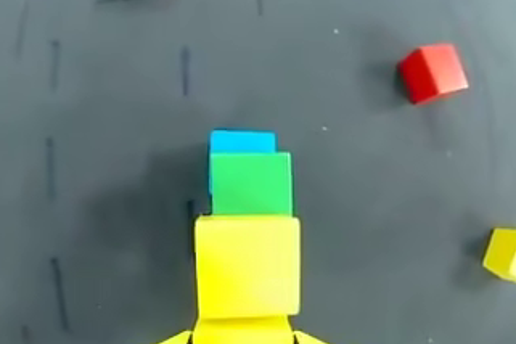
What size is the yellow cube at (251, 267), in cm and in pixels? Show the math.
Physical size ≈ 3.0 cm
Endpoints: (196, 267), (299, 267)
Size in the image = 299 − 196 = 103 px
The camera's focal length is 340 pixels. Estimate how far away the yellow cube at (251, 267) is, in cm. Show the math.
Depth = focal length × physical size / size in the image = 340 × 3.0 / 103 = 9.9 cm
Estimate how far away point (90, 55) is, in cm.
17.8
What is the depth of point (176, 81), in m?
0.183
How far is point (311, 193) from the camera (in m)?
0.190
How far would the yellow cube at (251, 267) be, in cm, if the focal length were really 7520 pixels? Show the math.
Depth = focal length × physical size / size in the image = 7520 × 3.0 / 103 = 219.0 cm
